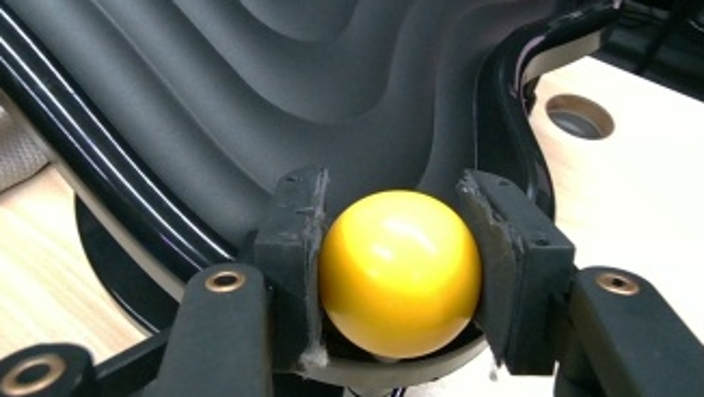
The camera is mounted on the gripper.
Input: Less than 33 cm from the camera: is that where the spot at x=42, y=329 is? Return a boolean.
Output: true
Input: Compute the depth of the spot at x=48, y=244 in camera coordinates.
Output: approx. 23.9 cm
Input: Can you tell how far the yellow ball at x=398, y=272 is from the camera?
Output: approx. 8.1 cm
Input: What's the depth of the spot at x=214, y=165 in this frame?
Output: approx. 10.1 cm
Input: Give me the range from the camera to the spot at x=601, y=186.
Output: approx. 29.5 cm
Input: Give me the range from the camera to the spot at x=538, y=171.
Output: approx. 12.9 cm
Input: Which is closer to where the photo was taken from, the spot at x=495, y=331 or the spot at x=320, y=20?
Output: the spot at x=495, y=331
